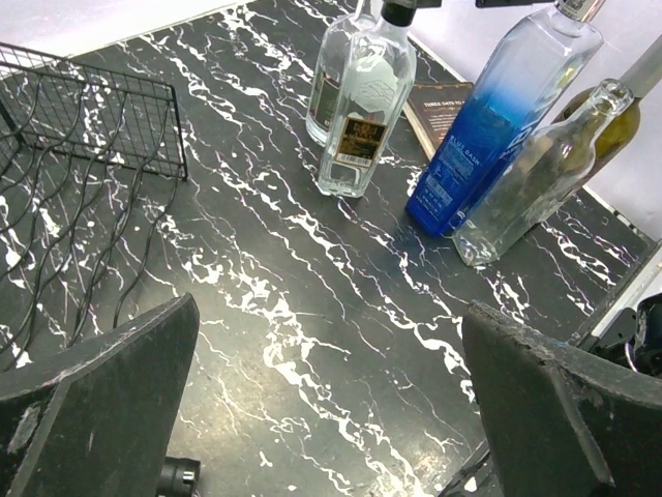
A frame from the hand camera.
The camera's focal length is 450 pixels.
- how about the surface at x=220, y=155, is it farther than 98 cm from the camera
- No
